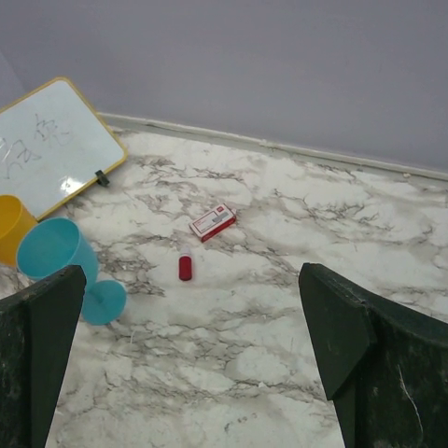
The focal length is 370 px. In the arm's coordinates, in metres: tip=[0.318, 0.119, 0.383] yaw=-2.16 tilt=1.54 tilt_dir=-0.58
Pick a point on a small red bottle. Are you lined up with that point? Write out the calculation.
Small red bottle: at (186, 256)
Where the gripper would land, going straight down: (249, 425)
Offset right in the image ≈ -0.082 m
Offset up in the image ≈ 0.245 m
Image right, in the arm's axes = (cos(yaw), sin(yaw)) = (cos(-2.16), sin(-2.16)) = (-0.556, -0.831)
Image up, in the arm's axes = (-sin(yaw), cos(yaw)) = (0.831, -0.556)
Move = offset right × image right + offset up × image up = -0.082 × (-0.556, -0.831) + 0.245 × (0.831, -0.556) = (0.249, -0.068) m
Target = tip + move = (0.318, 0.119) + (0.249, -0.068) = (0.567, 0.051) m
Length of the move = √(0.249² + (-0.068)²) = 0.258 m
Lined up (within 0.02 m)? 0.258 ≥ 0.02, so no
